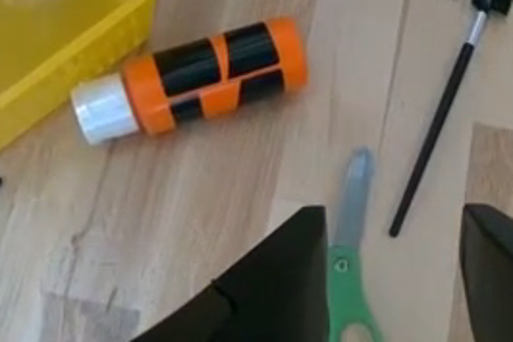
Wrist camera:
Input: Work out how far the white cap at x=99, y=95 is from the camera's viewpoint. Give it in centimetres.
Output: 25.8 cm
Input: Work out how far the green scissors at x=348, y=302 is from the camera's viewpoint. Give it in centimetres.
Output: 27.0 cm
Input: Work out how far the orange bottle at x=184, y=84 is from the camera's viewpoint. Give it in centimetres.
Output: 26.1 cm
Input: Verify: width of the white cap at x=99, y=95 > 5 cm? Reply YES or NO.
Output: NO
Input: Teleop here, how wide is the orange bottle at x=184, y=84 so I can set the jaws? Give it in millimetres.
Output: 30 mm
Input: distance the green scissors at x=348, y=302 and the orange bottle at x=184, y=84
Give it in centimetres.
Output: 11.6 cm
